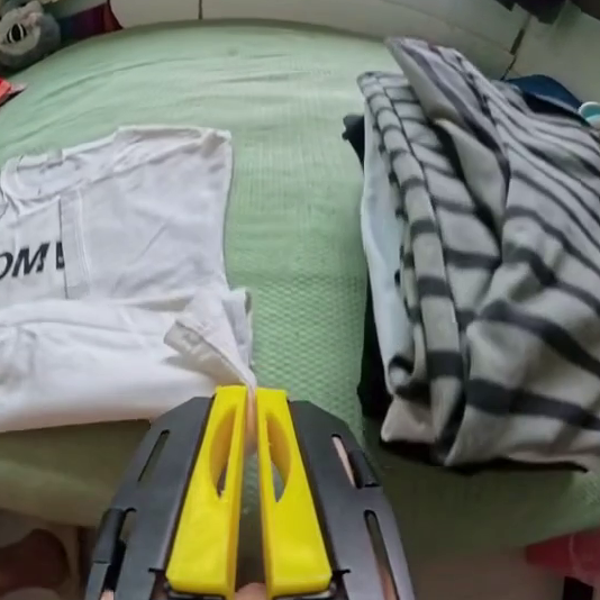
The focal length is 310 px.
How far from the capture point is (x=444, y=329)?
130 mm

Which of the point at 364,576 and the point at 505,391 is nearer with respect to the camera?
the point at 364,576

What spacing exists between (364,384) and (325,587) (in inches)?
8.36

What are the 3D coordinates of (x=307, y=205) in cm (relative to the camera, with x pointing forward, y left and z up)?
(37.8, -1.0, 11.3)

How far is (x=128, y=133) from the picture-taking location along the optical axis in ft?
1.424

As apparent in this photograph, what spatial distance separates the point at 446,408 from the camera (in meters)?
0.113

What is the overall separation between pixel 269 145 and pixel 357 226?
0.618ft

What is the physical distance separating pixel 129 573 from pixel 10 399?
0.909 ft

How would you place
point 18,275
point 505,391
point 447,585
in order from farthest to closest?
point 447,585
point 18,275
point 505,391

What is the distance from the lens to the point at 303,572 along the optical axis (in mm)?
47

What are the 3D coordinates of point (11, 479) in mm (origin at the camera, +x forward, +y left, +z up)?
(180, 273, -145)

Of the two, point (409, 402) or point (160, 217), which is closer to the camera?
point (409, 402)

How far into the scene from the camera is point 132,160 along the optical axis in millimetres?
400

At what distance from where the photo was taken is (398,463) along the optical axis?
0.740ft

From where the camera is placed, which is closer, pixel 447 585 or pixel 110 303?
pixel 110 303

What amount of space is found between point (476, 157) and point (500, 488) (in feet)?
0.905

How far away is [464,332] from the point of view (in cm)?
13.0

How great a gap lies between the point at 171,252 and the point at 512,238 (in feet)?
0.965

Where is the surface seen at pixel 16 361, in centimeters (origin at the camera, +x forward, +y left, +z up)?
(21.2, 25.8, -3.5)

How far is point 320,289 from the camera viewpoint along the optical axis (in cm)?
31.5

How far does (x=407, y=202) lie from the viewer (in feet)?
0.586

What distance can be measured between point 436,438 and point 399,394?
0.029 metres

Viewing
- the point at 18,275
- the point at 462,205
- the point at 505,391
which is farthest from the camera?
the point at 18,275
